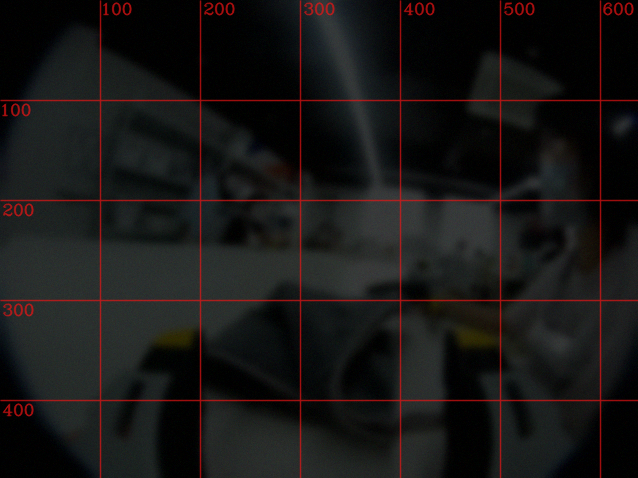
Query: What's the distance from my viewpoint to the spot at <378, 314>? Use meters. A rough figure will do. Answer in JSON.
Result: {"answer_m": 0.2}
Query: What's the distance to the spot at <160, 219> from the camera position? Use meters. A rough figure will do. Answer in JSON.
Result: {"answer_m": 1.8}
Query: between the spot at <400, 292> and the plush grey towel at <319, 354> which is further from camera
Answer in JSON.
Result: {"answer": "spot at <400, 292>"}
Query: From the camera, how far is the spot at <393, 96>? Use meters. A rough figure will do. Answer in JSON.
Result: {"answer_m": 2.3}
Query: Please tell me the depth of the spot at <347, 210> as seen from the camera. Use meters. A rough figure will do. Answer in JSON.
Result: {"answer_m": 6.4}
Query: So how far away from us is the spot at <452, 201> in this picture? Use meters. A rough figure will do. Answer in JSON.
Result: {"answer_m": 5.5}
